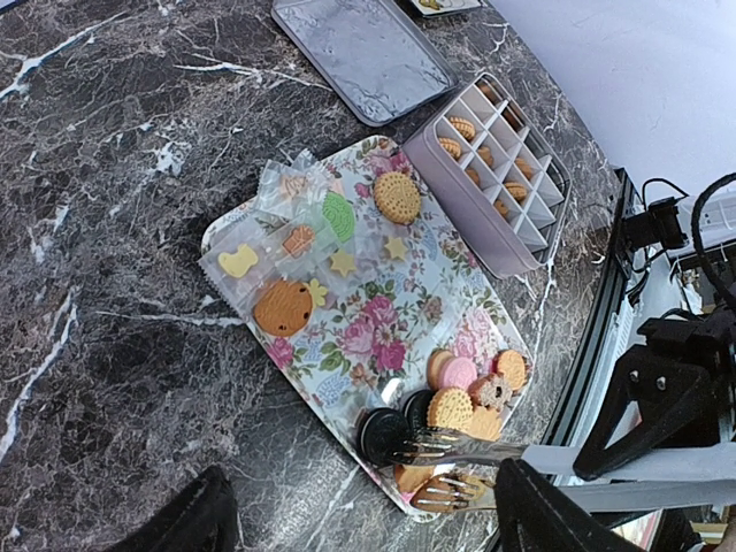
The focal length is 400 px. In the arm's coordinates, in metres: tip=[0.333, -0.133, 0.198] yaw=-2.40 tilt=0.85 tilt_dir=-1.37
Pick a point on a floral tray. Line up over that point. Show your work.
Floral tray: at (357, 361)
Spot straight below the gripper: (229, 426)
Gap right in the picture ≈ 0.096 m
Gap up in the picture ≈ 0.049 m
Picture right, in the arm's axes = (cos(yaw), sin(yaw)) = (cos(-2.40), sin(-2.40)) = (-0.737, -0.675)
Picture up, in the arm's axes = (-sin(yaw), cos(yaw)) = (0.675, -0.737)
Move = gap right × picture right + gap up × picture up = 0.096 × (-0.737, -0.675) + 0.049 × (0.675, -0.737) = (-0.038, -0.101) m
Goal = tip + move = (0.333, -0.133) + (-0.038, -0.101) = (0.295, -0.234) m
Length of the move = √((-0.038)² + (-0.101)²) = 0.108 m
Already lined up (within 0.02 m)? 0.108 ≥ 0.02, so no
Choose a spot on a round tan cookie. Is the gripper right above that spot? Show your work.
Round tan cookie: at (397, 196)
Spot straight below the gripper: (229, 426)
Gap right in the picture ≈ 0.133 m
Gap up in the picture ≈ 0.194 m
Picture right, in the arm's axes = (cos(yaw), sin(yaw)) = (cos(-2.40), sin(-2.40)) = (-0.737, -0.675)
Picture up, in the arm's axes = (-sin(yaw), cos(yaw)) = (0.675, -0.737)
Move = gap right × picture right + gap up × picture up = 0.133 × (-0.737, -0.675) + 0.194 × (0.675, -0.737) = (0.033, -0.233) m
Goal = tip + move = (0.333, -0.133) + (0.033, -0.233) = (0.366, -0.366) m
Length of the move = √(0.033² + (-0.233)²) = 0.235 m
Lined up (within 0.02 m)? 0.235 ≥ 0.02, so no
